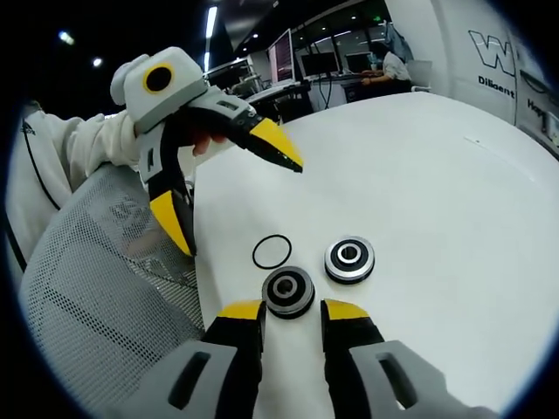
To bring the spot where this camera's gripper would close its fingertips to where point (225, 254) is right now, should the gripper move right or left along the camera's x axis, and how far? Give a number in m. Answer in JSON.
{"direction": "left", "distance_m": 0.076}

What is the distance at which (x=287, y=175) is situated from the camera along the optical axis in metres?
0.294

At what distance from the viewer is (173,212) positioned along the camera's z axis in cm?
10.5

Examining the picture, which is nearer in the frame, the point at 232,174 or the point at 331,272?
the point at 331,272

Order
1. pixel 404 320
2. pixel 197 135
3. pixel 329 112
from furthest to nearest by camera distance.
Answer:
1. pixel 329 112
2. pixel 197 135
3. pixel 404 320

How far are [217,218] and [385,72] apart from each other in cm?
214.6

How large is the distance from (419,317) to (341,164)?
0.783 feet

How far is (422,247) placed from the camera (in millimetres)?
138

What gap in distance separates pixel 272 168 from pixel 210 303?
24.6cm

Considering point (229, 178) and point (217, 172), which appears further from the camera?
point (217, 172)

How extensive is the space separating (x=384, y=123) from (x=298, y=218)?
1.177ft

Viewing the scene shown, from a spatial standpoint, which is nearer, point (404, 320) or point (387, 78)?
point (404, 320)

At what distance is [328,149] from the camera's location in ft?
1.072

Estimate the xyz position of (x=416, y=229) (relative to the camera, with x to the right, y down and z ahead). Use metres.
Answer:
(0.131, 0.014, 0.154)

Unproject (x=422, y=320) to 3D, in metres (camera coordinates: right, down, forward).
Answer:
(0.102, 0.080, 0.094)

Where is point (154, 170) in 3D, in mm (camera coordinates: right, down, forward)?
(-104, -35, 115)

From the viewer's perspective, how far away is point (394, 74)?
125.9 cm

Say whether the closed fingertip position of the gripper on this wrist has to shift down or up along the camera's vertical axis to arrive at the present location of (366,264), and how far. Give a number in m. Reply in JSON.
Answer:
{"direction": "up", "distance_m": 0.024}

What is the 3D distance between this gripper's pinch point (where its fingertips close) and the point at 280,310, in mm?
13

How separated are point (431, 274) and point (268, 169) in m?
0.297

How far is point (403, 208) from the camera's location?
0.585 ft

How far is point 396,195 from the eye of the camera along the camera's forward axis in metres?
0.195

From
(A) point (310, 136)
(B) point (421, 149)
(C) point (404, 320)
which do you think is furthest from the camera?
(A) point (310, 136)

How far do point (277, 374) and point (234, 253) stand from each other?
5.42 inches

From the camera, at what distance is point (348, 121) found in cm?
42.3

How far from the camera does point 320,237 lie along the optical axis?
0.610 ft

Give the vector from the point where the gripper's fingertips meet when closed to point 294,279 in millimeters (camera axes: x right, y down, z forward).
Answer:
(2, -11, 13)
